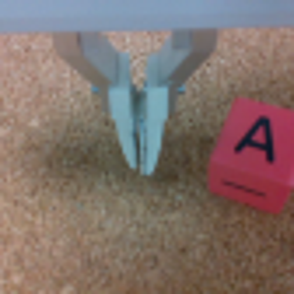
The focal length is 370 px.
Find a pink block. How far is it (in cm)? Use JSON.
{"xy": [250, 162], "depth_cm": 15.4}
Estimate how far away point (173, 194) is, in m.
0.19
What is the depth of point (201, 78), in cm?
22.1
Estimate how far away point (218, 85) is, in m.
0.22
